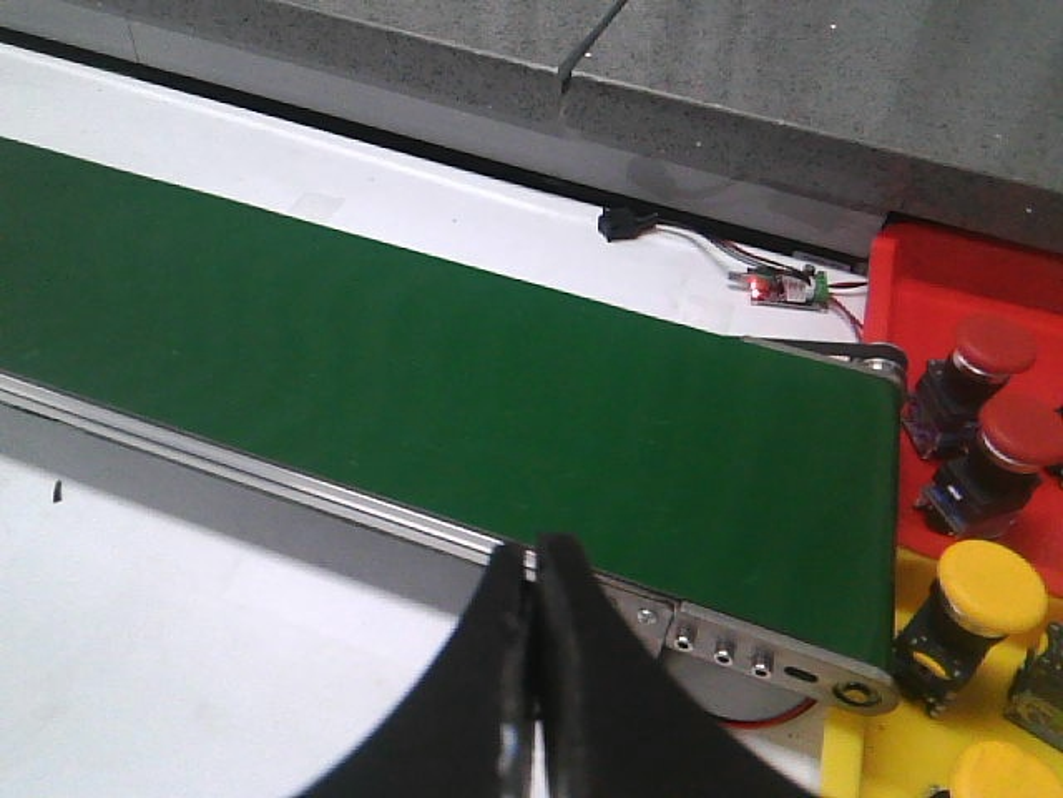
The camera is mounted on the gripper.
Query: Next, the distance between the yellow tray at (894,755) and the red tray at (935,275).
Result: 314 mm.
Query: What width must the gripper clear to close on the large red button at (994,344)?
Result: 36 mm.
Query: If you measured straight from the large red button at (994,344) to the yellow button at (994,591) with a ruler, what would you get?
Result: 140 mm.
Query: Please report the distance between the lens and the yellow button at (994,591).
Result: 302 mm.
